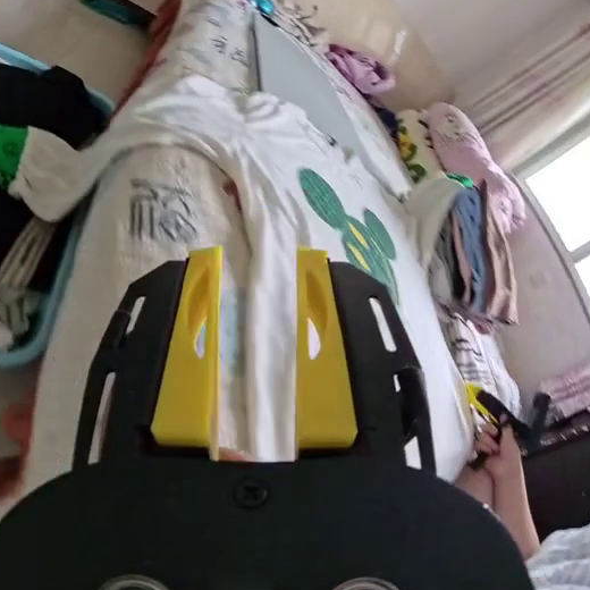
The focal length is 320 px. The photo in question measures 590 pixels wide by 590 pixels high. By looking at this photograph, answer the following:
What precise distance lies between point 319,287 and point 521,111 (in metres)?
2.729

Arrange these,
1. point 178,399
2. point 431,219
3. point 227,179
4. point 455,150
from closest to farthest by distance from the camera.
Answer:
point 178,399 < point 227,179 < point 431,219 < point 455,150

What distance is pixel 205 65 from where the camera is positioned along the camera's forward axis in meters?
0.490

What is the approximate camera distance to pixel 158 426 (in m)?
0.064

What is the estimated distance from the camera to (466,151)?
5.059 feet

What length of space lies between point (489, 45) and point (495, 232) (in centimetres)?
235.3

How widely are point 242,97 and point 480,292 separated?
80.6 centimetres

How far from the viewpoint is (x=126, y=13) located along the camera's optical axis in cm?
100.5

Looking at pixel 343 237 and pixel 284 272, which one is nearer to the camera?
pixel 284 272

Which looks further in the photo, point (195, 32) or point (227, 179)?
point (195, 32)

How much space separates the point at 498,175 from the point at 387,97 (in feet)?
3.794

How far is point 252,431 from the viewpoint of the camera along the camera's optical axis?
0.776ft

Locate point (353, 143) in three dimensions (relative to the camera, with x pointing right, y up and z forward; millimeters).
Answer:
(195, 469, 923)

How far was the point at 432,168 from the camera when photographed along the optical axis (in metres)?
1.641

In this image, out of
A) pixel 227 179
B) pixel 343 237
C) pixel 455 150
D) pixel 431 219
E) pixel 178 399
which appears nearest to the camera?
pixel 178 399

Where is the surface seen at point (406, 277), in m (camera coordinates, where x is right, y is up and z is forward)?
(0.242, 0.033, 0.671)

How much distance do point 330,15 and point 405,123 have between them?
2.945ft

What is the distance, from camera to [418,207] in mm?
982

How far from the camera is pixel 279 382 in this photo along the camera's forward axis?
275 mm

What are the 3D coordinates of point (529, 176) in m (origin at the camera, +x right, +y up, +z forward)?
(1.877, 0.835, 2.026)

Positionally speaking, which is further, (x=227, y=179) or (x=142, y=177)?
(x=227, y=179)

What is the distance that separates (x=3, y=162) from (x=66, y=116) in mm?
173

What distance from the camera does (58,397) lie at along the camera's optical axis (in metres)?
0.181
